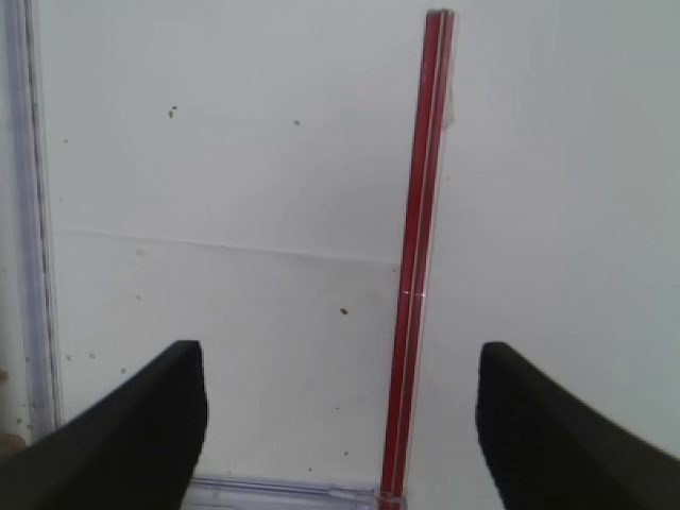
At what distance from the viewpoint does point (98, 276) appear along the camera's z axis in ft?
0.75

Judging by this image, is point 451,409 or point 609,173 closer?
point 609,173

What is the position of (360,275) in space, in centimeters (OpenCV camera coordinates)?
(0.8, 1.6, 22.3)

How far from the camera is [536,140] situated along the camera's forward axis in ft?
0.68

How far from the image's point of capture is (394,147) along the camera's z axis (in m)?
0.21

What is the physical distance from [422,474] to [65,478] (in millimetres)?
206

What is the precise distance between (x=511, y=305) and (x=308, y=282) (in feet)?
0.29

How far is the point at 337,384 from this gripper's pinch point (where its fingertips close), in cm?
12.0

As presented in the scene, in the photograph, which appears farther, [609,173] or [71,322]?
[71,322]

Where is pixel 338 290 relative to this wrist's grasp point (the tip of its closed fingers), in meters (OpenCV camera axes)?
(-0.002, -0.011, 0.106)

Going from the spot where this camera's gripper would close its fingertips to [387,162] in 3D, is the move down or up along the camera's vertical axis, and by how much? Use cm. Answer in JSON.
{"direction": "up", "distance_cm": 6.4}

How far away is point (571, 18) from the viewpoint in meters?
0.20

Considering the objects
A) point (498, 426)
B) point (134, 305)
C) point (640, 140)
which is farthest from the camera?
point (134, 305)

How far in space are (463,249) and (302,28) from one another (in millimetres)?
110

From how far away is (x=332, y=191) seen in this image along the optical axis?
0.705 ft

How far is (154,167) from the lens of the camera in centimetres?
21.7

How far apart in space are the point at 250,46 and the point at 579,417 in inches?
6.87

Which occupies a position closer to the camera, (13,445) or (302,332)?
(302,332)

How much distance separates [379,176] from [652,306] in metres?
0.13

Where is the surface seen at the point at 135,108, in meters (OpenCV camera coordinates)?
(-0.084, -0.053, 0.211)

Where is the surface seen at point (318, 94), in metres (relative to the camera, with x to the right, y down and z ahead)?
(-0.010, -0.058, 0.206)

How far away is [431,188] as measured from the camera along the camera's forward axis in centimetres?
21.3

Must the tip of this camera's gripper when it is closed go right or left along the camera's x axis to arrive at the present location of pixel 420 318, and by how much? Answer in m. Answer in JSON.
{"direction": "right", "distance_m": 0.034}

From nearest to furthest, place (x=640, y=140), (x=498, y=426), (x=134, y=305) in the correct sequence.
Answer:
(x=498, y=426) < (x=640, y=140) < (x=134, y=305)

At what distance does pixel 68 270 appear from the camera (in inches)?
9.01

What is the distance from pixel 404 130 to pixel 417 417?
0.13m

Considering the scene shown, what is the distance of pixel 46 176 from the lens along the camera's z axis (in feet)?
0.72
